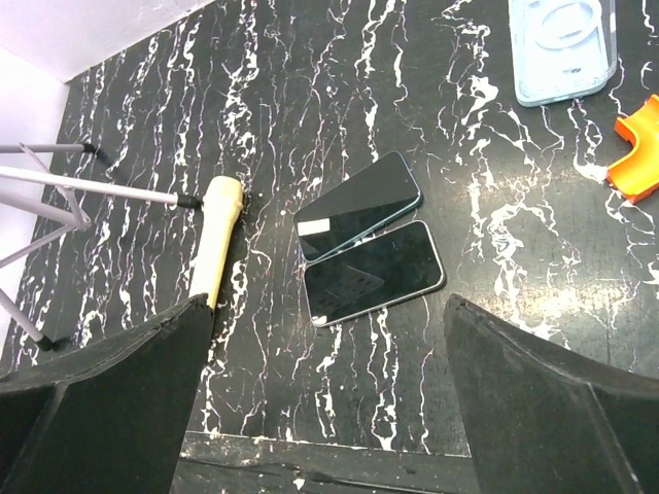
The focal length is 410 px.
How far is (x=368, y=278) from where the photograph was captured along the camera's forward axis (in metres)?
0.412

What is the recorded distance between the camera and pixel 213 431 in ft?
1.497

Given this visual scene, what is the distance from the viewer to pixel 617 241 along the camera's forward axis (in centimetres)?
32.3

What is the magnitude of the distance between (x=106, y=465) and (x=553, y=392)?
8.9 centimetres

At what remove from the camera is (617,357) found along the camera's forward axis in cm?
30.2

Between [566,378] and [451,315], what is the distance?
0.204 ft

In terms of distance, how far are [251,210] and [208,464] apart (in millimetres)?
305

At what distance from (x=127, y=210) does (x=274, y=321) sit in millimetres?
364

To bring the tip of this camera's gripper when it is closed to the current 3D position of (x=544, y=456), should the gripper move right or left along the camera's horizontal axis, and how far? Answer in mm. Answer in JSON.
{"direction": "right", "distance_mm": 44}

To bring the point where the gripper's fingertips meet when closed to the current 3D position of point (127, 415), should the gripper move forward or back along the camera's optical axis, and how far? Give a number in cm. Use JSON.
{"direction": "back", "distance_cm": 6.1}

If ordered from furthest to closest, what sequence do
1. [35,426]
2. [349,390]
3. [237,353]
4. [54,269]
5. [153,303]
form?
1. [54,269]
2. [153,303]
3. [237,353]
4. [349,390]
5. [35,426]

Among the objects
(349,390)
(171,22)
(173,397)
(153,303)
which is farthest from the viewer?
(171,22)

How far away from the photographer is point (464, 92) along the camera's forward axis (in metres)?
0.427

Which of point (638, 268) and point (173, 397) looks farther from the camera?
point (638, 268)

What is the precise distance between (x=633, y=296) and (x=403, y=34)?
379mm

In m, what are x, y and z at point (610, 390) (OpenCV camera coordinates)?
(0.046, 0.023, 0.065)

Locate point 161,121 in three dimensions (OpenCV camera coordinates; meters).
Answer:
(-0.287, -0.220, 0.682)

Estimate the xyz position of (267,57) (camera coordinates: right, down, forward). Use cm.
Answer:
(-9.4, -28.9, 59.8)

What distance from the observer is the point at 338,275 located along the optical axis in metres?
0.430

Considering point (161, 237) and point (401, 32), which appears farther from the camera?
point (161, 237)

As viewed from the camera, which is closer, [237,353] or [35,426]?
[35,426]

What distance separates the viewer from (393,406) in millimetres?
371

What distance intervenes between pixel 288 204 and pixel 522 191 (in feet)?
0.857

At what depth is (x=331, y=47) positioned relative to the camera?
1.773ft

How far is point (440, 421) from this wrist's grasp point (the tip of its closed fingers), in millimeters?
256

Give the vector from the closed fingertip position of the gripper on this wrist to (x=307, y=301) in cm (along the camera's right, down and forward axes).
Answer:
(-2.4, 3.5, 29.7)

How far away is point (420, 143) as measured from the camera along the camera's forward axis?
1.423 feet
